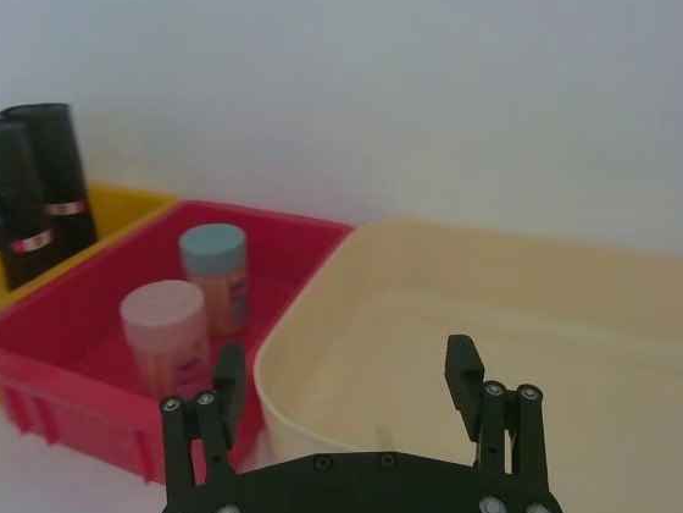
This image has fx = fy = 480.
<question>From the camera's point of view, is the point at 223,285 or the point at 481,507 farther away?</question>
<answer>The point at 223,285, by depth.</answer>
<question>From the camera's point of view, is the point at 46,379 or the point at 198,241 farther away?</question>
<answer>The point at 198,241, by depth.</answer>
<question>Tell me the distance between the camera and the point at 392,90. (Unit: inches)</question>
<answer>Maybe 14.6 in.</answer>
<question>What distance is there between the point at 223,285 and the point at 327,335 in inches?</question>
<answer>Straight line: 3.4 in.</answer>
<question>Give the 3D distance separating the point at 198,241 and the point at 633,230. (Unit: inches)</question>
<answer>Straight line: 12.6 in.</answer>
